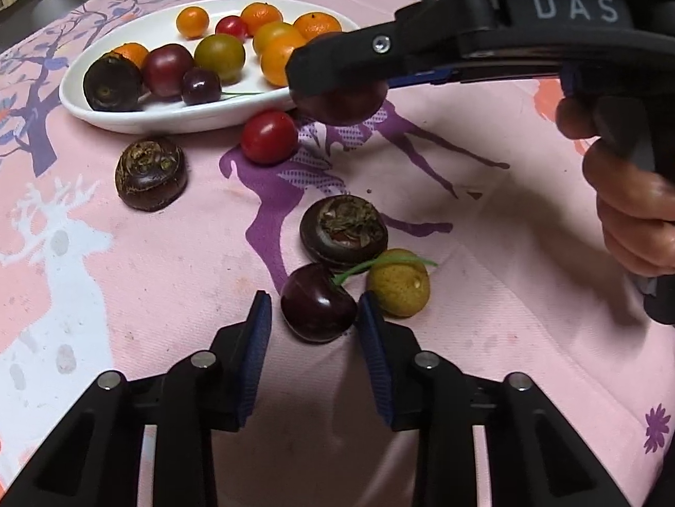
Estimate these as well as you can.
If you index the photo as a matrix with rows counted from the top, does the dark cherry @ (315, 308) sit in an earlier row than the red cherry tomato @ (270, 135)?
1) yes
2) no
2
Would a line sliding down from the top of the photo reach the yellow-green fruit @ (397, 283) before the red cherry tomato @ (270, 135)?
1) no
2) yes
1
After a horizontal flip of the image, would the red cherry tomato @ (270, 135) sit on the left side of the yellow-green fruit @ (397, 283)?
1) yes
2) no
2
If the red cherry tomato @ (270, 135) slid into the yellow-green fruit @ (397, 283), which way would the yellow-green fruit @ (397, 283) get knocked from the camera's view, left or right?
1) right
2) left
1
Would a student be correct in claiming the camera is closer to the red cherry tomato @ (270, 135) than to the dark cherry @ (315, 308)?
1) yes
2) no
2
